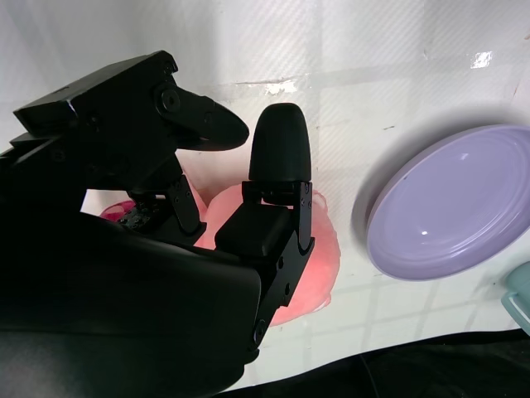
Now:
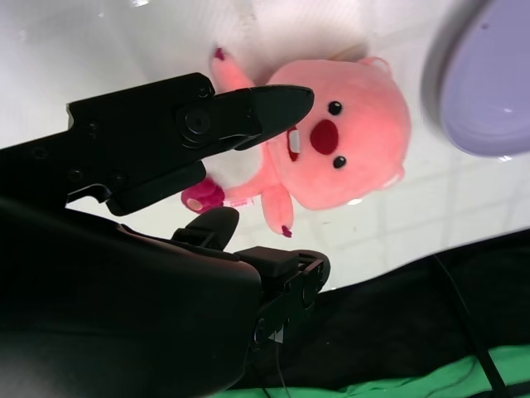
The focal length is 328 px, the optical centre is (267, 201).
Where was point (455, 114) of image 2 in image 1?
[379, 241]
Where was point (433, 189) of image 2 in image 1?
[357, 299]
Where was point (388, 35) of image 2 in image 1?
[327, 171]
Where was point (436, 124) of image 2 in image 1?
[362, 246]
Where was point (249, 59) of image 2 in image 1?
[200, 171]
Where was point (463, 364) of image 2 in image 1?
out of view
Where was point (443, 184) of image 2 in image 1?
[366, 295]
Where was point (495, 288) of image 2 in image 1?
[408, 386]
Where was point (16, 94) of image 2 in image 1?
out of view
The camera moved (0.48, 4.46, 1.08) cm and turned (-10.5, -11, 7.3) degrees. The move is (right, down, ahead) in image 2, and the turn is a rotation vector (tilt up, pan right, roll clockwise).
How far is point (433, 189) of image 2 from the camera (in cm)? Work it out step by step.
Same point in image 1: (357, 299)
Lens distortion: small
With the camera's turn undone = (357, 299) rotated by (10.5, 11, -7.3) degrees = (434, 225)
Disparity in y = 225 - 189 = 36 px
Pixels from centre = 225 - 201 = 24 px
Depth = (focal length * move down - pixels from centre * move ahead) / disparity = (328 * 4.46 - 24 * 1.08) / 36 = (1462.88 - 25.92) / 36 = 1436.96 / 36 = 39.9 cm
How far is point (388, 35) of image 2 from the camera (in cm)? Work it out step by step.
Same point in image 1: (327, 171)
Lens distortion: small
With the camera's turn undone = (327, 171) rotated by (10.5, 11, -7.3) degrees = (390, 93)
Disparity in y = 93 - 35 = 58 px
Pixels from centre = 93 - 201 = -108 px
Depth = (focal length * move down - pixels from centre * move ahead) / disparity = (328 * 4.46 - (-108) * 1.08) / 58 = (1462.88 - (-116.64)) / 58 = 1579.52 / 58 = 27.2 cm
